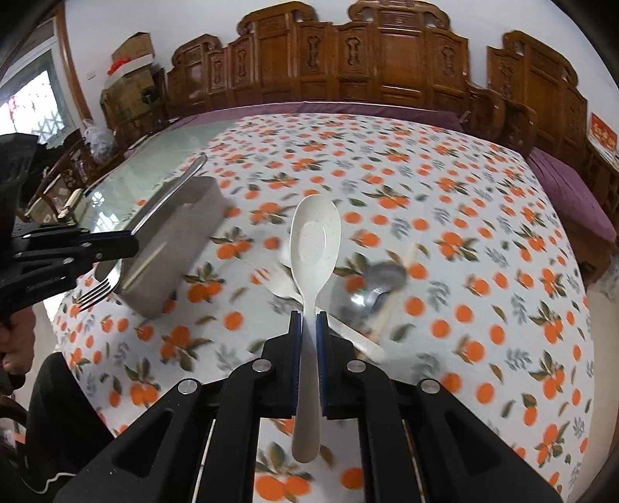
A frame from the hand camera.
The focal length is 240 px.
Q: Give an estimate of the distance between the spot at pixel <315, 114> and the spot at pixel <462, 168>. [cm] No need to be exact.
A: Around 43 cm.
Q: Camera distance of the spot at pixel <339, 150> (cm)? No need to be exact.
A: 42 cm, roughly.
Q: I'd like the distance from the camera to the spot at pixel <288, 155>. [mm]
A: I'd estimate 430 mm.
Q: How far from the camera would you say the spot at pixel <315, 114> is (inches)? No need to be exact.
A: I'd say 23 in.
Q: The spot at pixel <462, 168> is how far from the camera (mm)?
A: About 354 mm from the camera.
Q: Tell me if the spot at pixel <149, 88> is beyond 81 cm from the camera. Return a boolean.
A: True
